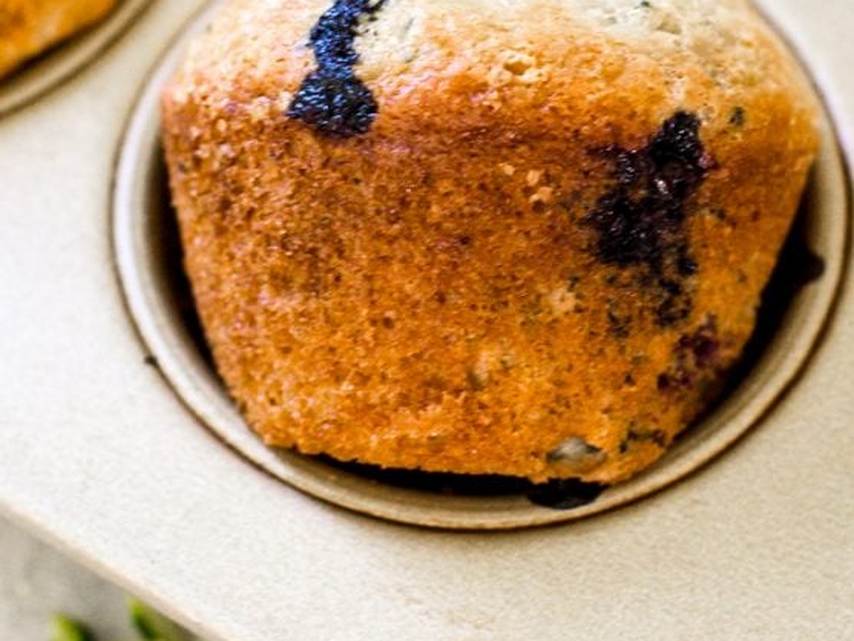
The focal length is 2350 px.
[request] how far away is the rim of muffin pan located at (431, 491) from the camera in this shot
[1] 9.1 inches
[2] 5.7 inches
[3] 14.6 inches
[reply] 1
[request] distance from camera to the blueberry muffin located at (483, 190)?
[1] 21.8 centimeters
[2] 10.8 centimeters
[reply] 1
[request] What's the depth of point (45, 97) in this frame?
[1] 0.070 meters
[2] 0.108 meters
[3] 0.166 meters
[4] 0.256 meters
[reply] 4
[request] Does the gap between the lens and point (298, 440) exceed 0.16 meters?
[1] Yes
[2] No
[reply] 1
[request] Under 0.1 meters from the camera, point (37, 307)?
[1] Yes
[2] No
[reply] 2
